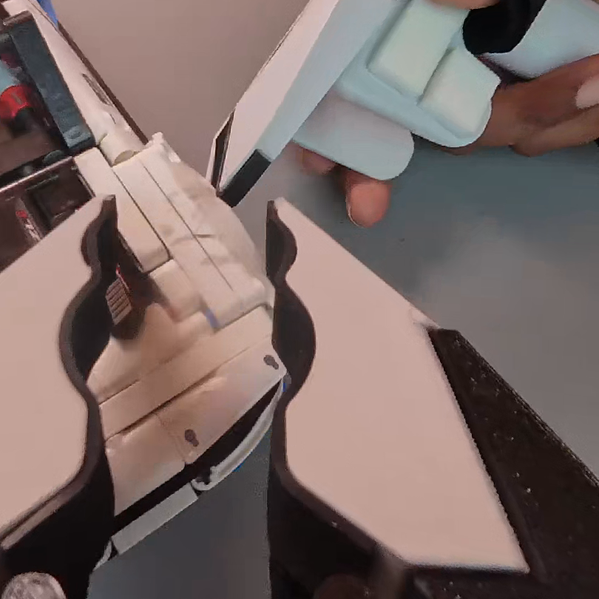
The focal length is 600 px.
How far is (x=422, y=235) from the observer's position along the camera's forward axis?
0.775ft

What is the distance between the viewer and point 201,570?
0.581 feet

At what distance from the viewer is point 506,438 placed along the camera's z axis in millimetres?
84

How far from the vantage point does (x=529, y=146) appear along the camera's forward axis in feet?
0.734

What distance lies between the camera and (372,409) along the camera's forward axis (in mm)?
85

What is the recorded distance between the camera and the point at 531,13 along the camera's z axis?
160 millimetres

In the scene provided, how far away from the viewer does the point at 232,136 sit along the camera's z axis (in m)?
0.159
